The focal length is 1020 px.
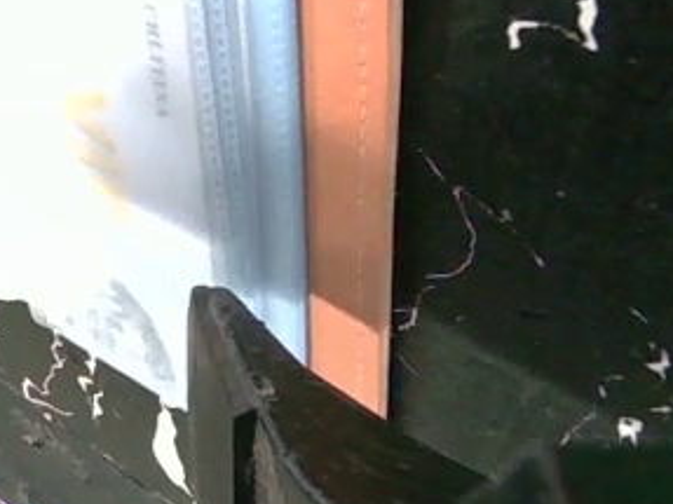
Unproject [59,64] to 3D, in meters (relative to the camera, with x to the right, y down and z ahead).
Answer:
(-0.043, -0.029, 0.151)

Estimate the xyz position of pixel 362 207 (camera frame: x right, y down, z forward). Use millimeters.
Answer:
(3, -6, 141)

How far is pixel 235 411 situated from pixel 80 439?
176 millimetres

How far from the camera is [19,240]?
188 mm

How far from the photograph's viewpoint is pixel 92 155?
0.523 feet

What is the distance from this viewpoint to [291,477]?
0.077m

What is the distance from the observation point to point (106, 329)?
188mm

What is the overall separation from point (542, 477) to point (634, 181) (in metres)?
0.091

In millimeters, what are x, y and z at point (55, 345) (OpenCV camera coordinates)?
(-67, 23, 236)

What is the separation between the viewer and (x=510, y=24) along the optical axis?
4.71 inches

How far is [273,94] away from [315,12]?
0.044 ft

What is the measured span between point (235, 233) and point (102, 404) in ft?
0.339

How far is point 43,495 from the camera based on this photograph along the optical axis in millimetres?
308

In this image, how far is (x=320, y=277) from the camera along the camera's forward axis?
0.500ft

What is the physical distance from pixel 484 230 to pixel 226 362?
0.046m

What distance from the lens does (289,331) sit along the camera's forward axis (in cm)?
16.1

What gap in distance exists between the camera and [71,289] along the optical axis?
188mm

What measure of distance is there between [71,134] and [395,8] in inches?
2.47
